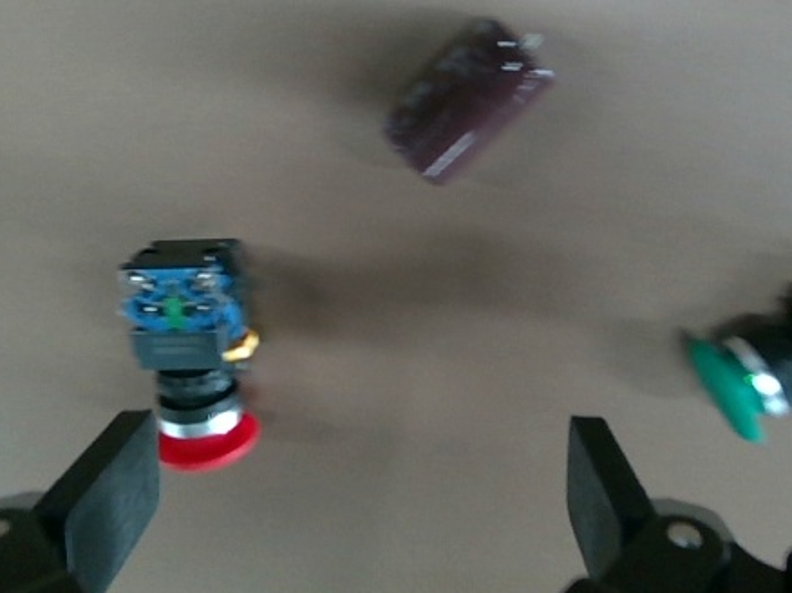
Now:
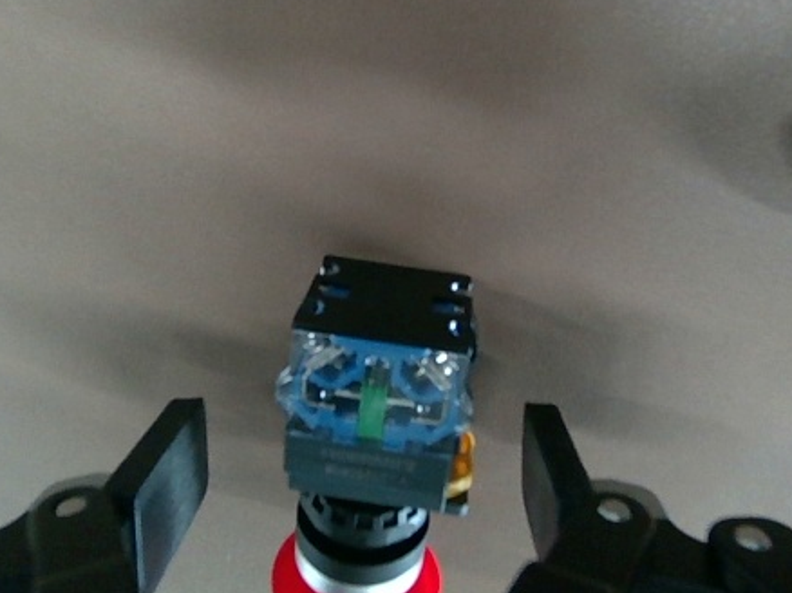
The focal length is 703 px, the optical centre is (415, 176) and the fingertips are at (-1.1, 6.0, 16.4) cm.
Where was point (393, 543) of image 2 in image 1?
[208, 394]
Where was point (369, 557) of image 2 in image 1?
[196, 406]
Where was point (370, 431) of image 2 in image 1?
[174, 323]
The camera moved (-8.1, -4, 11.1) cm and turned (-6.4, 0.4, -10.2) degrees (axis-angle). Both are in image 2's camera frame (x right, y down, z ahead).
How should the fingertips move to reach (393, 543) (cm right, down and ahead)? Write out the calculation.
In image 1: (208, 394)
Lens distortion: small
Without the rotation = (208, 394) rotated by (6.4, -0.4, 10.2) degrees = (180, 272)
Disparity in y = 272 - 543 = -271 px
Pixels from centre = 272 - 176 = 96 px
Depth = (focal length · move down - pixels from centre · move ahead) / disparity = (703 · (-4) - 96 · 11.1) / (-271) = (-2812 - 1065.6) / (-271) = -3877.6 / (-271) = 14.3 cm
Right of the camera = (x - centre x) · depth / focal length = (393 - 415) · 14.3 / 703 = -0.4 cm
Down from the camera = (y - centre y) · depth / focal length = (543 - 176) · 14.3 / 703 = 7.5 cm
From the fingertips = (right, down, depth) - fingertips = (-0.4, 7.5, 14.3) - (-1.1, 6.0, 16.4) = (0.7, 1.5, -2.1) cm
Would closing now pinch that exact spot? maybe
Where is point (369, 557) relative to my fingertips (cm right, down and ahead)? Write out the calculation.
In image 1: (196, 406)
Lens distortion: small
Without the rotation = (196, 406) rotated by (6.4, -0.4, 10.2) degrees = (167, 281)
Disparity in y = 281 - 557 = -276 px
Pixels from centre = 281 - 176 = 105 px
Depth = (focal length · move down - pixels from centre · move ahead) / disparity = (703 · (-4) - 105 · 11.1) / (-276) = (-2812 - 1165.5) / (-276) = -3977.5 / (-276) = 14.4 cm
Right of the camera = (x - centre x) · depth / focal length = (369 - 415) · 14.4 / 703 = -0.9 cm
Down from the camera = (y - centre y) · depth / focal length = (557 - 176) · 14.4 / 703 = 7.8 cm
From the fingertips = (right, down, depth) - fingertips = (-0.9, 7.8, 14.4) - (-1.1, 6.0, 16.4) = (0.2, 1.8, -2.0) cm
Would closing now pinch that exact spot? maybe
